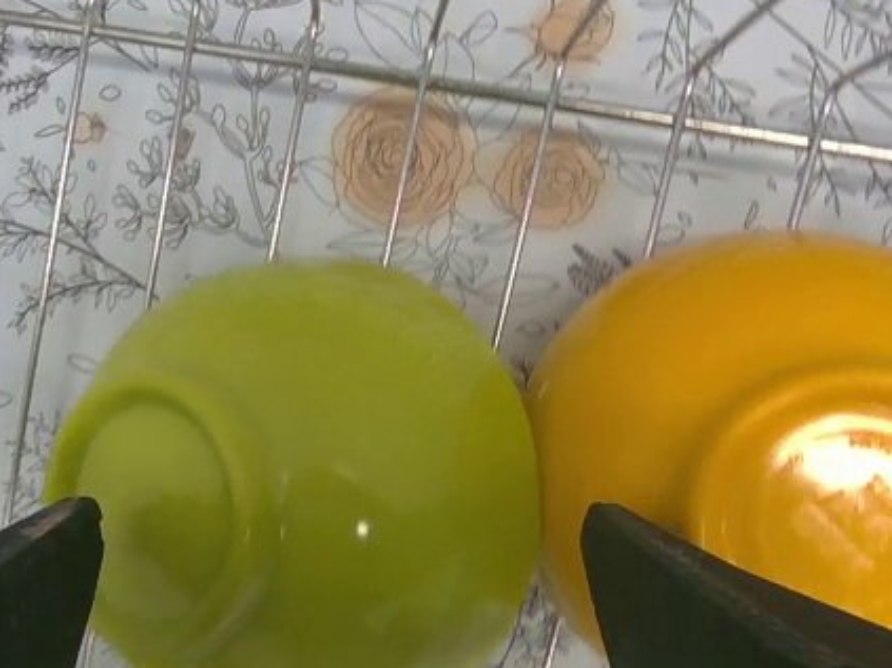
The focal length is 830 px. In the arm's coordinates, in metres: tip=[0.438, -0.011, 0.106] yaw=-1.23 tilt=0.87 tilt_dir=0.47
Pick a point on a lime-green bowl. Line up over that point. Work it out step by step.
Lime-green bowl: pixel (302, 445)
Where the gripper would land: (340, 522)
Error right in the picture ≈ -0.005 m
Error up in the picture ≈ 0.015 m
Picture right, in the arm's axes = (cos(yaw), sin(yaw)) = (cos(-1.23), sin(-1.23)) = (0.334, -0.942)
Picture up, in the arm's axes = (-sin(yaw), cos(yaw)) = (0.942, 0.334)
Move = error right × picture right + error up × picture up = -0.005 × (0.334, -0.942) + 0.015 × (0.942, 0.334) = (0.012, 0.010) m
Target = tip + move = (0.438, -0.011) + (0.012, 0.010) = (0.450, -0.001) m
Distance to move = √(0.012² + 0.010²) = 0.016 m
Lined up to begin with (within 0.02 m)? 0.016 < 0.02, so yes
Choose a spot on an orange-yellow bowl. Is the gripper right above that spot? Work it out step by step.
Orange-yellow bowl: pixel (808, 403)
Where the gripper would land: (340, 522)
Error right in the picture ≈ 0.077 m
Error up in the picture ≈ 0.023 m
Picture right, in the arm's axes = (cos(yaw), sin(yaw)) = (cos(-1.23), sin(-1.23)) = (0.334, -0.942)
Picture up, in the arm's axes = (-sin(yaw), cos(yaw)) = (0.942, 0.334)
Move = error right × picture right + error up × picture up = 0.077 × (0.334, -0.942) + 0.023 × (0.942, 0.334) = (0.047, -0.065) m
Target = tip + move = (0.438, -0.011) + (0.047, -0.065) = (0.485, -0.076) m
Distance to move = √(0.047² + (-0.065)²) = 0.080 m
Lined up (within 0.02 m)? 0.080 ≥ 0.02, so no
